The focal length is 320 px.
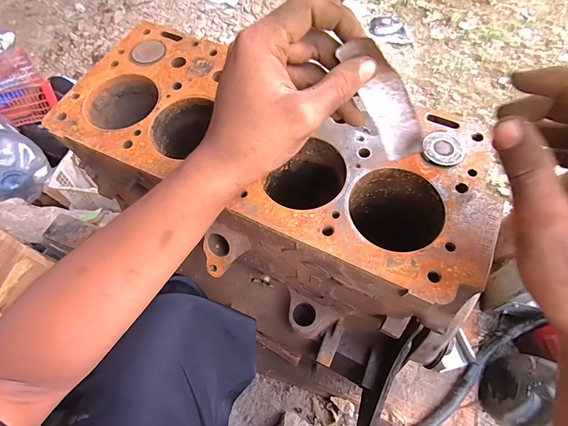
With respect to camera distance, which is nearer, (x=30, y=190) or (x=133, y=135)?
(x=133, y=135)

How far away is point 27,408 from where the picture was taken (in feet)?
0.756

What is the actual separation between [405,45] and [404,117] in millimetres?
1948

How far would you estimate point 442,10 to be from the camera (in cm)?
193.1

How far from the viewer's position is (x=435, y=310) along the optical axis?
269 mm

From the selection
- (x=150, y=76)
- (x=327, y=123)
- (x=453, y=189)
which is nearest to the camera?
(x=453, y=189)

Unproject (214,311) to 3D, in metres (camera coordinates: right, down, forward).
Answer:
(-0.073, 0.102, 0.328)

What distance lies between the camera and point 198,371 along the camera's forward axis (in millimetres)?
320

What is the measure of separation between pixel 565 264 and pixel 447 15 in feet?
7.521

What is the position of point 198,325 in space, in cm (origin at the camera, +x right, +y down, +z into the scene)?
(-8.6, 11.4, 31.8)

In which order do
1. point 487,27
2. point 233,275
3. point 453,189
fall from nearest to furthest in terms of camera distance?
1. point 453,189
2. point 233,275
3. point 487,27

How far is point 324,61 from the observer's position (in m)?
0.224

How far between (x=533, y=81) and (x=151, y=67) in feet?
1.141

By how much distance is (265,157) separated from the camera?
0.202m

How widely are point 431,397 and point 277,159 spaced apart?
0.647 m

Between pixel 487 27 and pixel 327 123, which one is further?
pixel 487 27

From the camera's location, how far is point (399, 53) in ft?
6.003

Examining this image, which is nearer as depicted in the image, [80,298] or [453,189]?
[80,298]

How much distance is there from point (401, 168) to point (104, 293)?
26.2cm

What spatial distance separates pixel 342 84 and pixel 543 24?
2383mm

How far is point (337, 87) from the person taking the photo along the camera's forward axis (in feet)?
0.647

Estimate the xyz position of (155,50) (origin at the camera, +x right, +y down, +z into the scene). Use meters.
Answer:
(-0.147, -0.187, 0.362)

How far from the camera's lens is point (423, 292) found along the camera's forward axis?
0.779 ft
